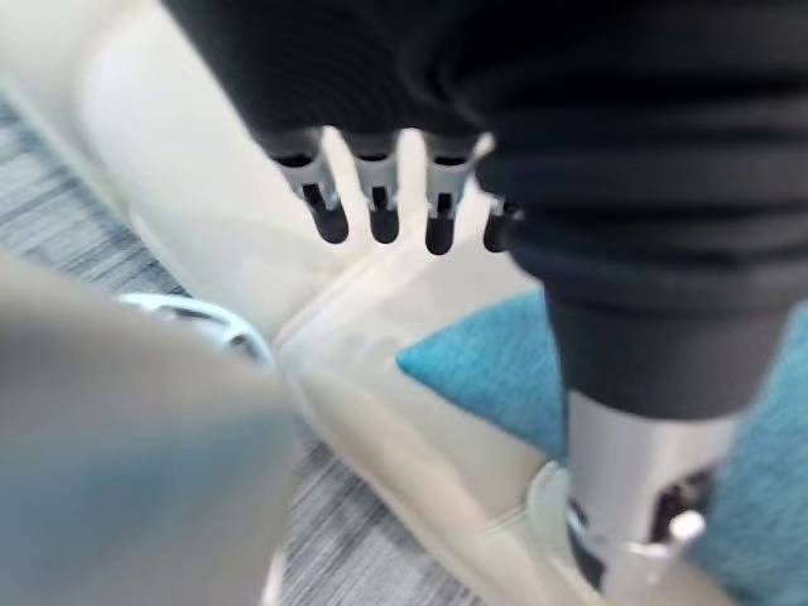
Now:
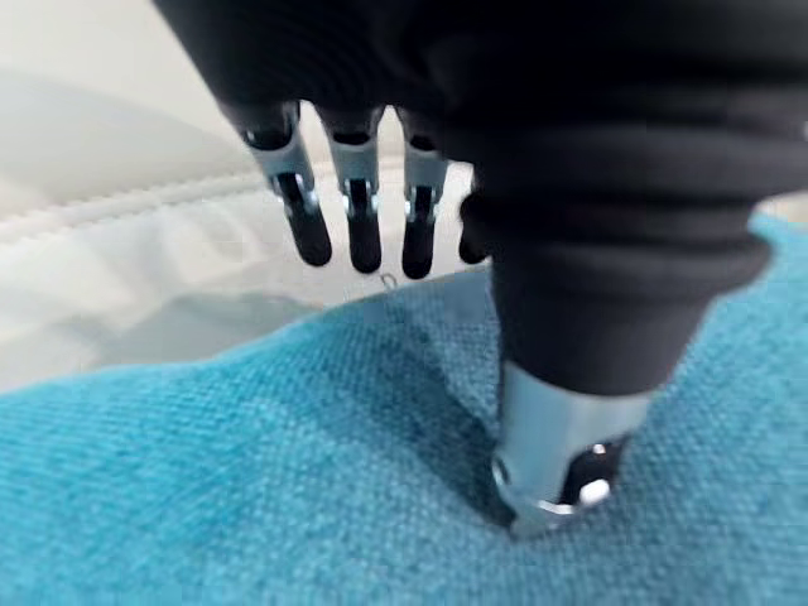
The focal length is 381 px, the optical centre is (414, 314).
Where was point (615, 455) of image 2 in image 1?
on the gripper
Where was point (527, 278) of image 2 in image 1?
on the gripper
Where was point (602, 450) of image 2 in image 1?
on the gripper
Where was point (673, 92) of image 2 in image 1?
on the gripper
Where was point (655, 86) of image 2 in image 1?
on the gripper
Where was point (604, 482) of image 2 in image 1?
on the gripper
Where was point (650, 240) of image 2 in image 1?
on the gripper
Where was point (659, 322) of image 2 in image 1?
on the gripper
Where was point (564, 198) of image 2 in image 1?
on the gripper
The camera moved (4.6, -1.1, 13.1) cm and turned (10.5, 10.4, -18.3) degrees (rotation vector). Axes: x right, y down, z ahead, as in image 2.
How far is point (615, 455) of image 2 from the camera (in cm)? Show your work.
Same point in image 1: it moves with the camera, so can't triangulate
Depth ≈ 7.6 cm
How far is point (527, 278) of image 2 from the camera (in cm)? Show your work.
Same point in image 1: it moves with the camera, so can't triangulate
Depth ≈ 5.4 cm
